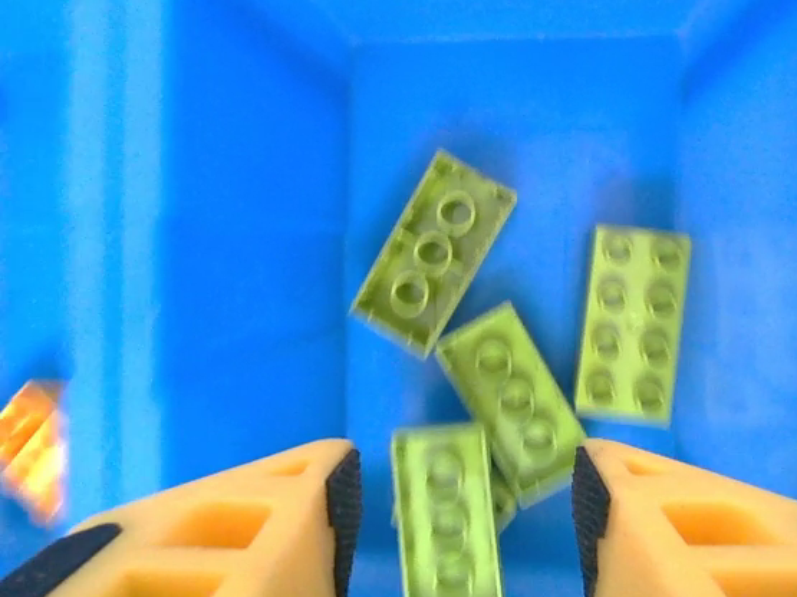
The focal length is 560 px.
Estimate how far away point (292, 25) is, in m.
0.17
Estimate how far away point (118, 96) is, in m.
0.11
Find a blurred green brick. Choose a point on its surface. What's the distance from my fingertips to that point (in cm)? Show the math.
Where the fingertips would meet: at (467, 464), depth: about 9.3 cm
Blurred green brick: at (448, 524), depth: about 18.1 cm
Forward = object depth - fingertip depth = 18.1 - 9.3 = 8.8 cm
Right of the fingertips: about -0.6 cm
Down from the fingertips: about 5.3 cm
Distance = sqrt(forward^2 + right^2 + down^2) = sqrt(8.8^2 + (-0.6)^2 + 5.3^2) = 10.3 cm
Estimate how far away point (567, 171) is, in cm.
20.9
